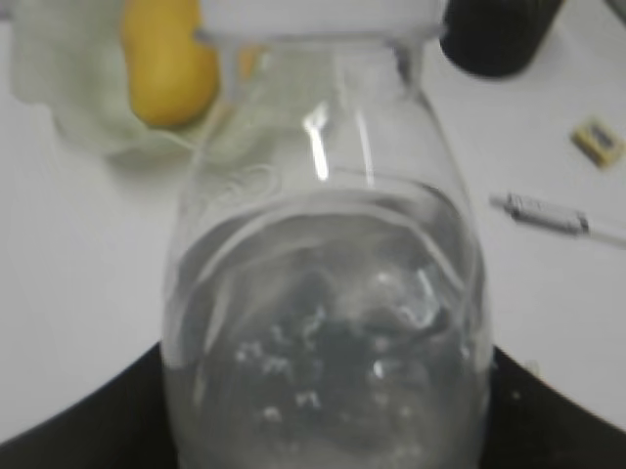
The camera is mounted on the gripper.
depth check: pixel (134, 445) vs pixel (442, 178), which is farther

Pixel (442, 178).

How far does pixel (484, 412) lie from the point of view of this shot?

8.7 centimetres.

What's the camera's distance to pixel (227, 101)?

35.5 centimetres.

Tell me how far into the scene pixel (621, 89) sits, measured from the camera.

37.6 centimetres.

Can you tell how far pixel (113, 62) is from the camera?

36.8 centimetres.

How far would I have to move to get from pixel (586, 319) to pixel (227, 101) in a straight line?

28.0 centimetres.

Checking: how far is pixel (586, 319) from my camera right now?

29.6 centimetres.

